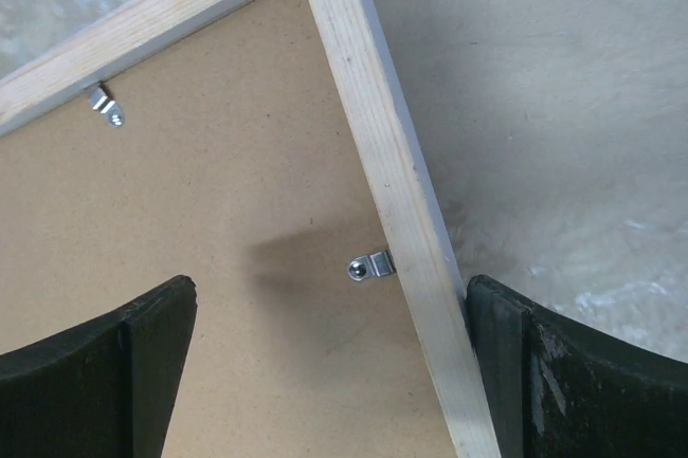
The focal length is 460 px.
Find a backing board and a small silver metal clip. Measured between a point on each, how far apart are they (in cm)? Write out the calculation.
Backing board: at (215, 193), depth ≈ 17.3 cm
Small silver metal clip: at (103, 103), depth ≈ 17.5 cm
Difference across the image ≈ 5.6 cm
Depth difference = 17.5 − 17.3 = 0.2 cm
Distance = √(difference across the image² + depth difference²) = √(5.6² + 0.2²) = 5.6 cm
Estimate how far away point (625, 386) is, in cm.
6.9
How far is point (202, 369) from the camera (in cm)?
19.0
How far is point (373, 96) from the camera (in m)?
0.14
